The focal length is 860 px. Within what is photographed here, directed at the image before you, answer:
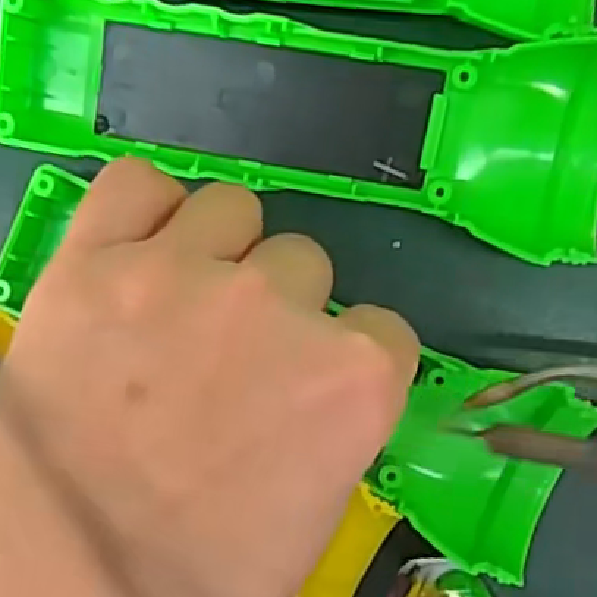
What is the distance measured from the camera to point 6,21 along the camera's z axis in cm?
23.0

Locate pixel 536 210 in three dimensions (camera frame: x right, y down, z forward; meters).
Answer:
(0.062, -0.022, 0.233)

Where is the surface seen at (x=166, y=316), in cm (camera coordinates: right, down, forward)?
(-2.4, 0.3, 15.7)

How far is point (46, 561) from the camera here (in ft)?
0.45

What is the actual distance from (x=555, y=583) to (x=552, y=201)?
0.348ft

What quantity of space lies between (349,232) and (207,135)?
0.05 m

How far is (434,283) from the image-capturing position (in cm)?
24.4

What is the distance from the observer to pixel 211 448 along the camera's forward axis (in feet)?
0.47

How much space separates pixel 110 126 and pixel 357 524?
13.2 centimetres

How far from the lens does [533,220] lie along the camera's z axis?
231mm

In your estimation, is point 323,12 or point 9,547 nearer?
point 9,547

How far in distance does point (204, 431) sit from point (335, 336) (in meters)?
0.03

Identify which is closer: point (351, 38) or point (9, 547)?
point (9, 547)

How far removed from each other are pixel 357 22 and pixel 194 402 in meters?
0.12

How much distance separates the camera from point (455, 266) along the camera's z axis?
0.24m

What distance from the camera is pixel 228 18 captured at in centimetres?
22.1

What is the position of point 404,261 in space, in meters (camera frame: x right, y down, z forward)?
(0.029, -0.010, 0.243)

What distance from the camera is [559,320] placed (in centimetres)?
24.0

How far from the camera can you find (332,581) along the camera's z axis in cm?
23.9

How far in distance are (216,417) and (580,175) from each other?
13.4cm
